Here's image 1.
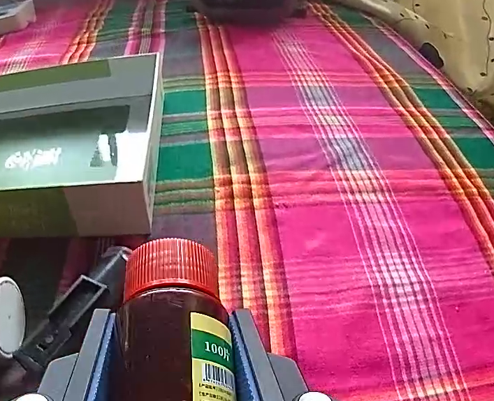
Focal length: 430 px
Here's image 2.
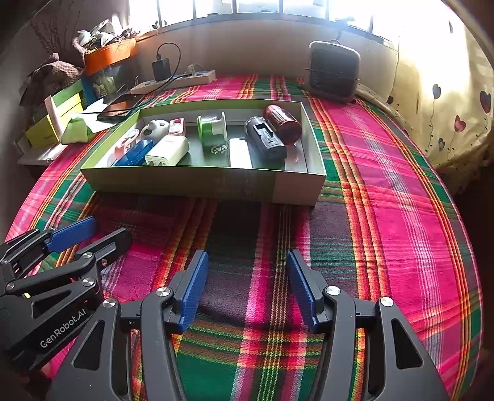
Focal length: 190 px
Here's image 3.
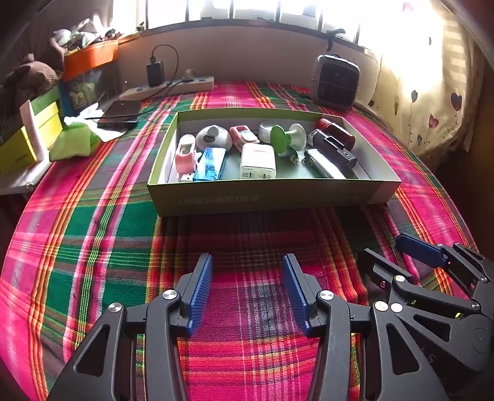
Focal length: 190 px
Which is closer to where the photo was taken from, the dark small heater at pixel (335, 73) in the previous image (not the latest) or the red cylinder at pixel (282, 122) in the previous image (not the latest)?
red cylinder
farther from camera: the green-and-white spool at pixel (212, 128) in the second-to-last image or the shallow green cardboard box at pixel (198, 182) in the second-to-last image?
green-and-white spool
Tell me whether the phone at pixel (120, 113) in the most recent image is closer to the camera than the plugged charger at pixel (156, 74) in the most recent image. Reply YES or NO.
YES.
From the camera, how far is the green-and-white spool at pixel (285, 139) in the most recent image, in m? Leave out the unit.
0.192
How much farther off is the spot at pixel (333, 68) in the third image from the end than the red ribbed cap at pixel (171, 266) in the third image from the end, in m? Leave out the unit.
0.254
